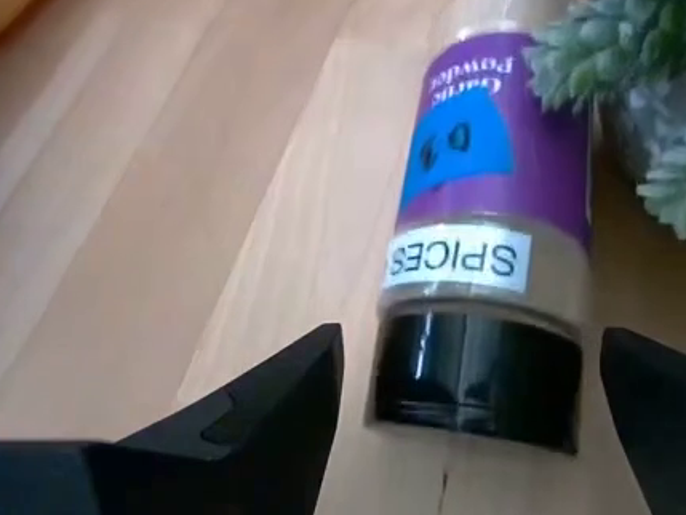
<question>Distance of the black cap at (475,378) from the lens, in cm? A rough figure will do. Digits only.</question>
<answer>9</answer>
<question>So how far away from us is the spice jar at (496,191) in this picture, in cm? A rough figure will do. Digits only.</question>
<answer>10</answer>
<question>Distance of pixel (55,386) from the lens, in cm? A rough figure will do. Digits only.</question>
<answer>15</answer>
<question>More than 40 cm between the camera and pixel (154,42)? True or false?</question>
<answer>False</answer>
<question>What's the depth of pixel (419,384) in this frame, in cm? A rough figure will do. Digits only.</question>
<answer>9</answer>
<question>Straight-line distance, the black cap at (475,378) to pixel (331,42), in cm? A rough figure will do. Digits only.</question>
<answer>14</answer>
